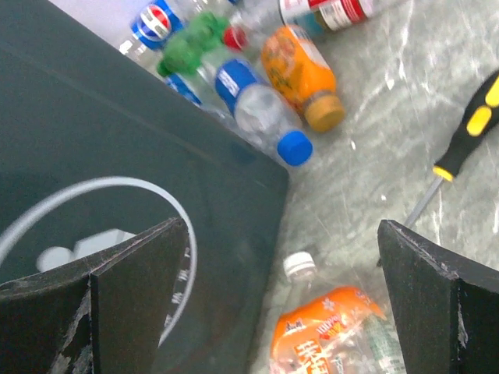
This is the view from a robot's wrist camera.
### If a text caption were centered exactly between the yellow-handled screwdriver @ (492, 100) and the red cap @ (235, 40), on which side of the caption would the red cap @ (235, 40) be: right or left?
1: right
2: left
2

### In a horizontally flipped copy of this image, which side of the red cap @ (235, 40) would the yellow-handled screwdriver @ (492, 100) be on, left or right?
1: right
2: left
2

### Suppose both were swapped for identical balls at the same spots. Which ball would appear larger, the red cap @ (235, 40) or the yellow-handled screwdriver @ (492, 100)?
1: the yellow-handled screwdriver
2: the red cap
1

